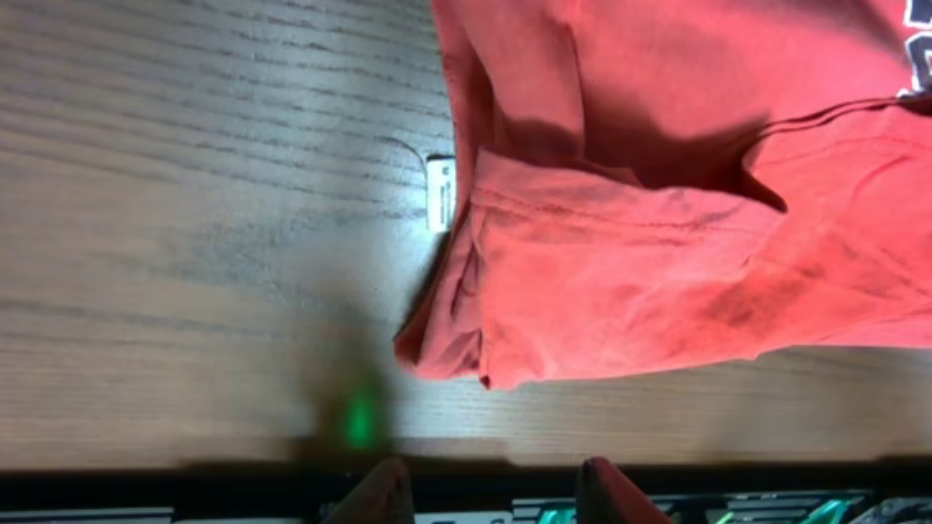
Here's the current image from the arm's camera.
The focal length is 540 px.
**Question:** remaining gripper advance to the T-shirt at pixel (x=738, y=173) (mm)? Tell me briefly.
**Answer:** 121 mm.

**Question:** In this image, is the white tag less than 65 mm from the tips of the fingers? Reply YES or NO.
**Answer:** NO.

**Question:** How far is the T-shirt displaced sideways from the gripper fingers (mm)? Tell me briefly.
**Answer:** Probably 88 mm to the right.

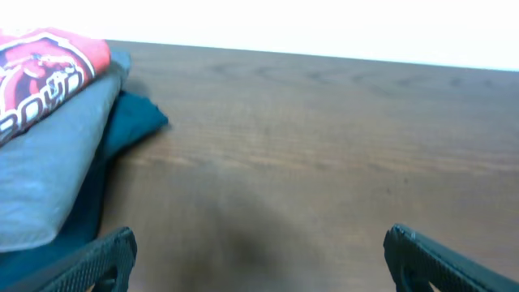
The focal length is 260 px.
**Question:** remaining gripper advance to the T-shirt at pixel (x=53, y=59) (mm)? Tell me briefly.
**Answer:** 178 mm.

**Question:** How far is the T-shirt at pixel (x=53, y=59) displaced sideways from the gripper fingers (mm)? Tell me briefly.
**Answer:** Probably 190 mm to the left.

